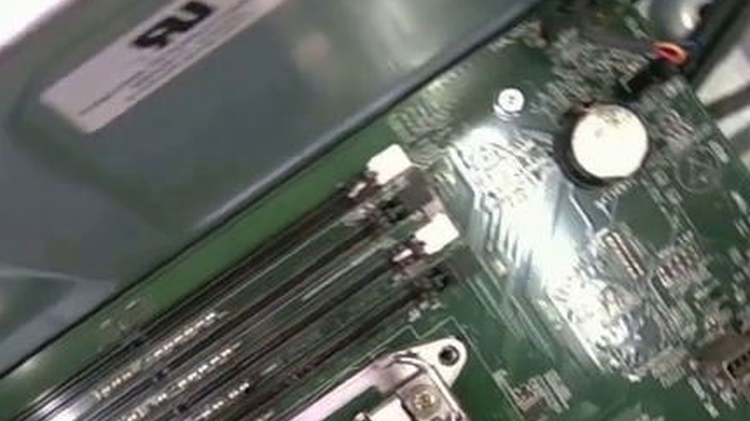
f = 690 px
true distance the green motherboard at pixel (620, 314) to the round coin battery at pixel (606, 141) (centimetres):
4.6
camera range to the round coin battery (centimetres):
18.1
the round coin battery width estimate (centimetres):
2.3
